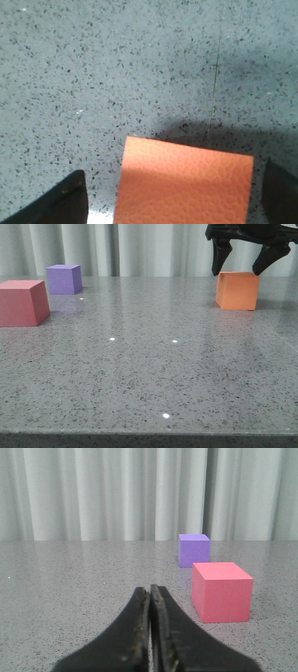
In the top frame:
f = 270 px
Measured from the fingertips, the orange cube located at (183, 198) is 1 centimeter away.
